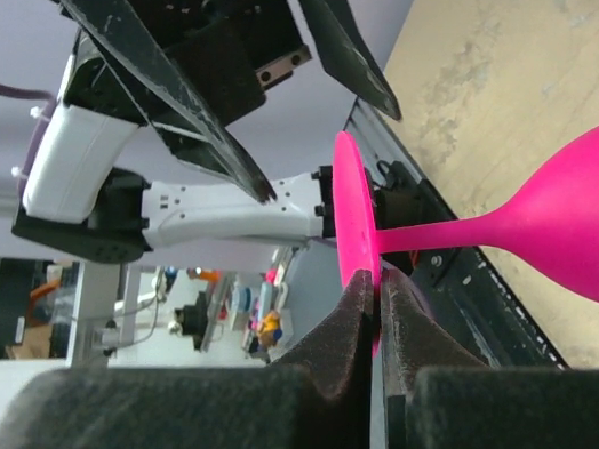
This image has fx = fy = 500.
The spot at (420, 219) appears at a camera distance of 0.632 metres.
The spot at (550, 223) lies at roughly 0.153 metres from the camera.
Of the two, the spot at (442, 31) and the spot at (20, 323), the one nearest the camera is the spot at (442, 31).
